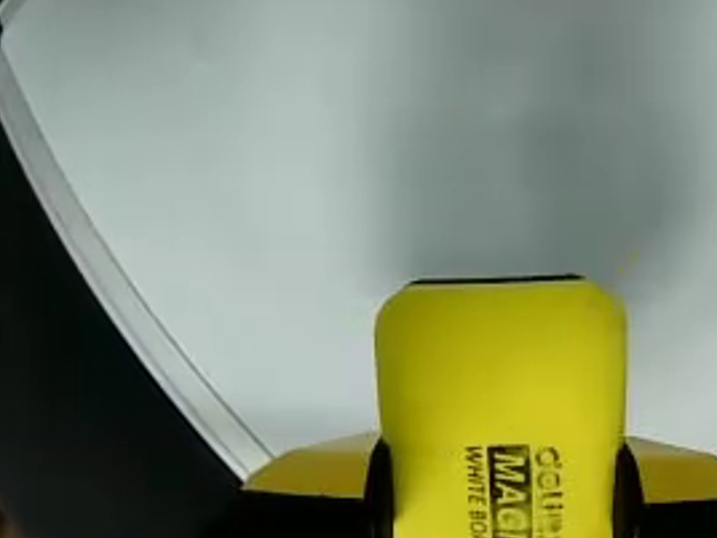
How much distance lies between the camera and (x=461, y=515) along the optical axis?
0.308 feet

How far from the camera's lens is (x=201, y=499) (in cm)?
20.6

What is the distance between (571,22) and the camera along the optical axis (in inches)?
6.30

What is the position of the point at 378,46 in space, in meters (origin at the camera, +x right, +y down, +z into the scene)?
(0.005, -0.072, 0.176)

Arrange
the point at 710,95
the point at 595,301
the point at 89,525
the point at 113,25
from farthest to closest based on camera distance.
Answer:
the point at 89,525 > the point at 113,25 > the point at 710,95 > the point at 595,301

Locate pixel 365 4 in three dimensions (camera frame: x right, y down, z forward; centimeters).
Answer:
(-0.1, -8.8, 17.6)

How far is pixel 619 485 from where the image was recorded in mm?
87

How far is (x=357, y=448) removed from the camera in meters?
0.097

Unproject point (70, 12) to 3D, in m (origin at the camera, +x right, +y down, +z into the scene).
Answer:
(-0.134, -0.103, 0.207)

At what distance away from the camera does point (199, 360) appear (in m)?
0.200

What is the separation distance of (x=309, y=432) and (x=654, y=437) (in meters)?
0.117

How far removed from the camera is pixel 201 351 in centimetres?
19.9

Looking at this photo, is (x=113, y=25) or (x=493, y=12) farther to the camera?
(x=113, y=25)

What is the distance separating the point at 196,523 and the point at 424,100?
0.604 feet

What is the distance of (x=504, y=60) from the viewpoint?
0.166 meters

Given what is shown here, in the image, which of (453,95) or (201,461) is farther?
(201,461)

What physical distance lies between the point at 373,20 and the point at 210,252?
97 millimetres

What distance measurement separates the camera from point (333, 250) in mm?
184

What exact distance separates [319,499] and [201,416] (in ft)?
0.433

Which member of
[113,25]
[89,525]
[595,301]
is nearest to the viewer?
[595,301]

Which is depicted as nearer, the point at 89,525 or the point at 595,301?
the point at 595,301

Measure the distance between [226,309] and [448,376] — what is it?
117 mm

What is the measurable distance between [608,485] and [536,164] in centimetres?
10.8
